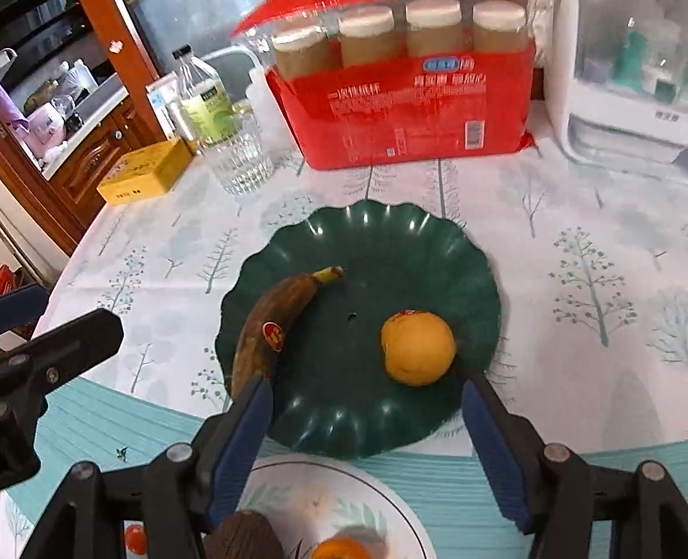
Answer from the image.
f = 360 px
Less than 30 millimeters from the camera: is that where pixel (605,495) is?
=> No.
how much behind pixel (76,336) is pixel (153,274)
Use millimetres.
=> 324 millimeters.
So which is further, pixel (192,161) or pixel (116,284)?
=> Pixel (192,161).
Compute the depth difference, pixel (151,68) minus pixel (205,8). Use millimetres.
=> 80 millimeters.
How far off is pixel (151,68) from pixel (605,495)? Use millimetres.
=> 788 millimeters.
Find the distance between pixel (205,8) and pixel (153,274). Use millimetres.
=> 454 millimeters.
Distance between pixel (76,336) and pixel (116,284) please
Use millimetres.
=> 409 millimeters.
